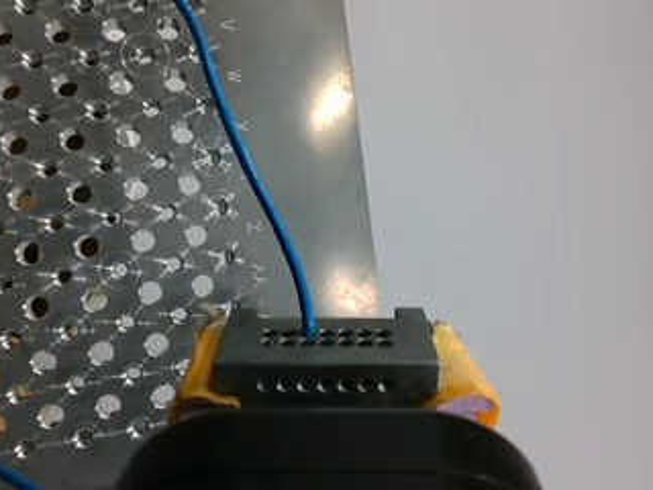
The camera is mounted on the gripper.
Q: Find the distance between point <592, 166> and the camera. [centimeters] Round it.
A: About 30 cm from the camera.
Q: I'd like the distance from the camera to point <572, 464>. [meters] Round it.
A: About 0.29 m.
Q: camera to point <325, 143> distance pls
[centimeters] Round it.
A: Close to 25 cm.
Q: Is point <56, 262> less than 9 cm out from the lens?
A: no
